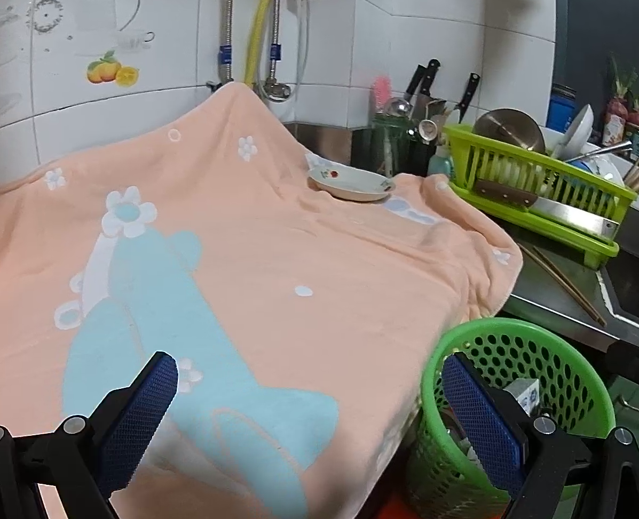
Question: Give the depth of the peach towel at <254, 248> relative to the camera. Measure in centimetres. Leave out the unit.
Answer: 45.0

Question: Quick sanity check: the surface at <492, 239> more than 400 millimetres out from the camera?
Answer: Yes

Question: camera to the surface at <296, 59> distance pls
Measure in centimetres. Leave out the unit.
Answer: 73.5

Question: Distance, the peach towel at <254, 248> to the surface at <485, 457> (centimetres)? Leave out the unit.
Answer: 40.8

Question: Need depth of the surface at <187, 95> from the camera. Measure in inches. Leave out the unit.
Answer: 21.3

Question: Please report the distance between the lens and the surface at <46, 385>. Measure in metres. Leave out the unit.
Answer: 0.209

